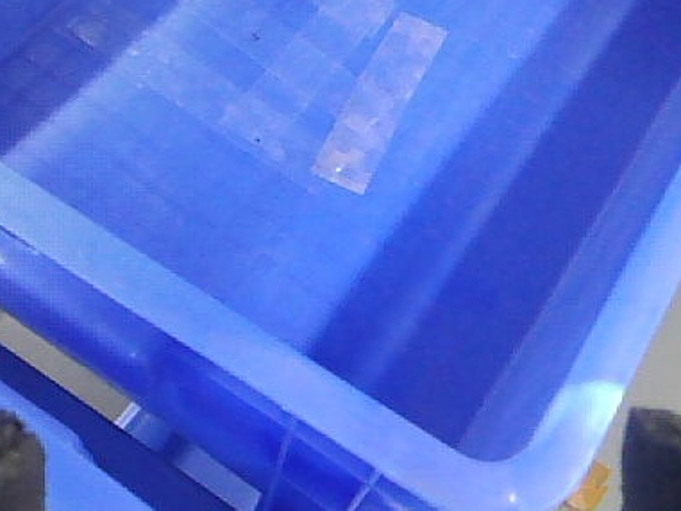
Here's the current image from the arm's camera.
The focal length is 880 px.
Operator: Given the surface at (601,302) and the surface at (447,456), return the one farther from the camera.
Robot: The surface at (601,302), I'd say.
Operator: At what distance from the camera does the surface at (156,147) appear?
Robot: Estimated at 45.2cm.
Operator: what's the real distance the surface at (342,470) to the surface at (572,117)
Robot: 31.4cm or so.
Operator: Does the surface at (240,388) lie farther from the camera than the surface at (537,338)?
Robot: no
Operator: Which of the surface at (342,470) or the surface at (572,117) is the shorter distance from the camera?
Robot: That's the surface at (342,470).
